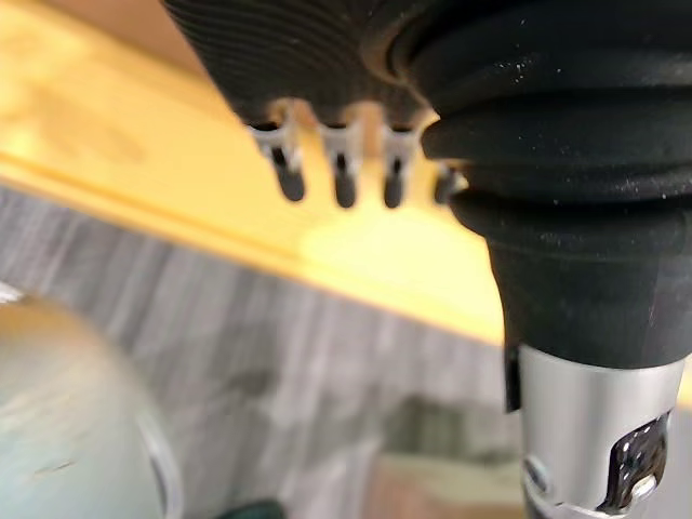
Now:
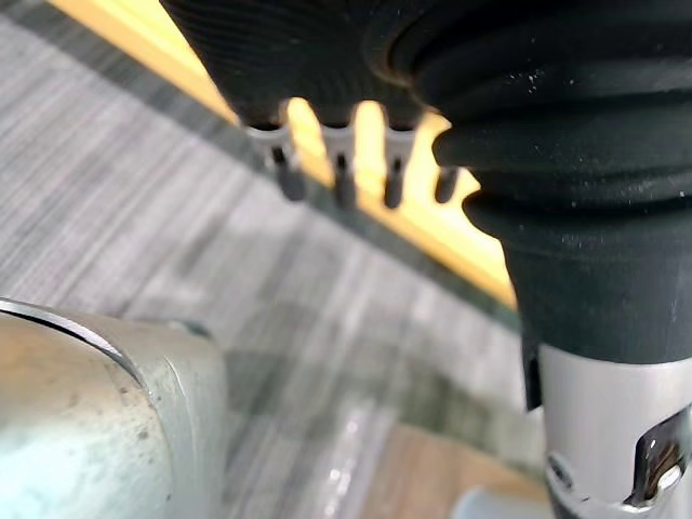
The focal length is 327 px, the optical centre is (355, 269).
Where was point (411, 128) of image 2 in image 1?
on the gripper
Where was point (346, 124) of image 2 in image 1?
on the gripper
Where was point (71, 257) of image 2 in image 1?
out of view
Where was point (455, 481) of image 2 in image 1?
out of view
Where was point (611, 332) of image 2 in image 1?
on the gripper
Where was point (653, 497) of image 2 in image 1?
on the gripper
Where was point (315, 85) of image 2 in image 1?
on the gripper
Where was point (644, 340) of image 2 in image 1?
on the gripper
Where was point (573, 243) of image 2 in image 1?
on the gripper
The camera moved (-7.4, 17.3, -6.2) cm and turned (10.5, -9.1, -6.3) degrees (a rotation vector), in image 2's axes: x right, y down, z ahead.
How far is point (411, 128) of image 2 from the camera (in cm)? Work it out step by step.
Same point in image 1: it moves with the camera, so can't triangulate
Estimated depth: about 11.8 cm
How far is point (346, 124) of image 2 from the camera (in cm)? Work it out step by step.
Same point in image 1: it moves with the camera, so can't triangulate
Estimated depth: about 12.1 cm
